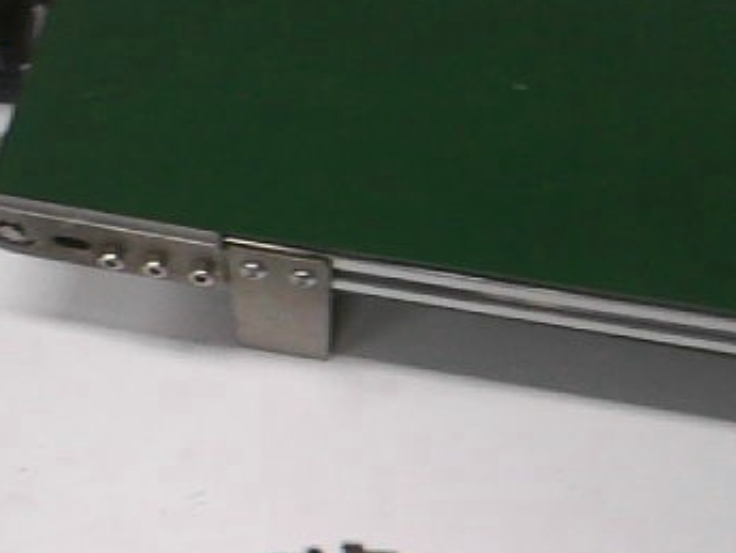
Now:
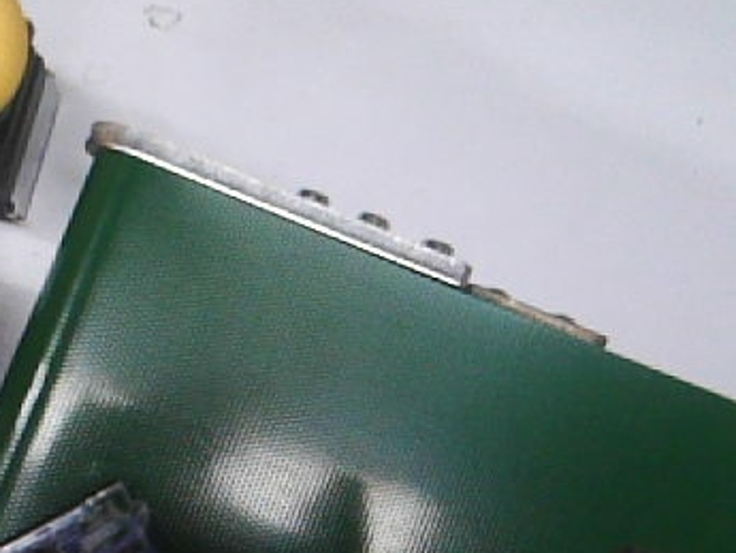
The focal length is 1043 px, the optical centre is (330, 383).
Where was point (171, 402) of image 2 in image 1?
out of view
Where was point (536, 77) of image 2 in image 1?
out of view
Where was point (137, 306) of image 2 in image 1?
out of view
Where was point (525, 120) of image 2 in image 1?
out of view
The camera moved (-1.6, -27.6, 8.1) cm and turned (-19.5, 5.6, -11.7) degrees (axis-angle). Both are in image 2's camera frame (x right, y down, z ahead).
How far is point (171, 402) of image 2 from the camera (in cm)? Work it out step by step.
Same point in image 1: out of view, so can't triangulate
Depth: about 20.8 cm
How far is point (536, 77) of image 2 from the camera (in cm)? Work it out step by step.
Same point in image 1: out of view, so can't triangulate
Depth: about 29.2 cm
